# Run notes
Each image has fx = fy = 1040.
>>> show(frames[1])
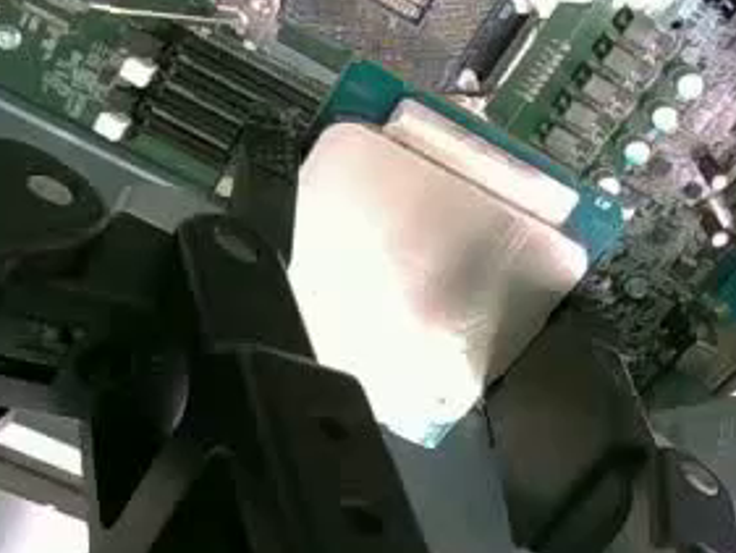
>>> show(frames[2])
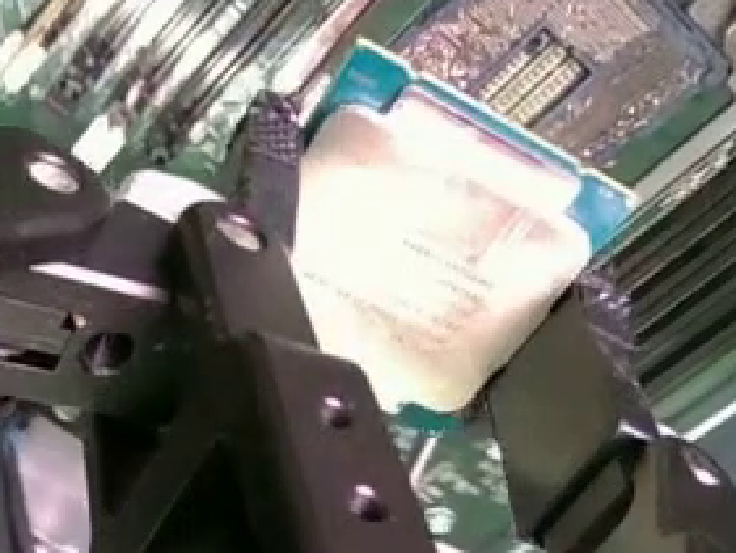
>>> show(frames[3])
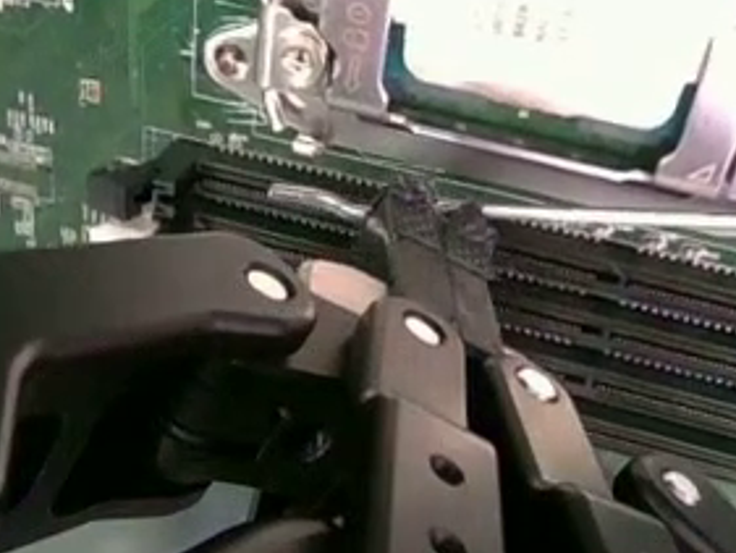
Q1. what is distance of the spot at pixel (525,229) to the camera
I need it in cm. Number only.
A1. 16.5

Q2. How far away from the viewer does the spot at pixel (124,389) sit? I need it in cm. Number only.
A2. 9.8

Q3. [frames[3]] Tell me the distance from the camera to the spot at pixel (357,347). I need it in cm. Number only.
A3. 11.4

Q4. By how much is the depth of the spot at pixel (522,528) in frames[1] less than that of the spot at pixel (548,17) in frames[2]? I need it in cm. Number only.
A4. 6.4

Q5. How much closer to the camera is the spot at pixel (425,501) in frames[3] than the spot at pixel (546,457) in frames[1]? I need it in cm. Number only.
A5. 5.4

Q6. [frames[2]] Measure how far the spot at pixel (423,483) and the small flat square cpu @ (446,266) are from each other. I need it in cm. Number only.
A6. 13.4

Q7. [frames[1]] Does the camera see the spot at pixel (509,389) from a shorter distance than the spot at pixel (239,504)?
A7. no

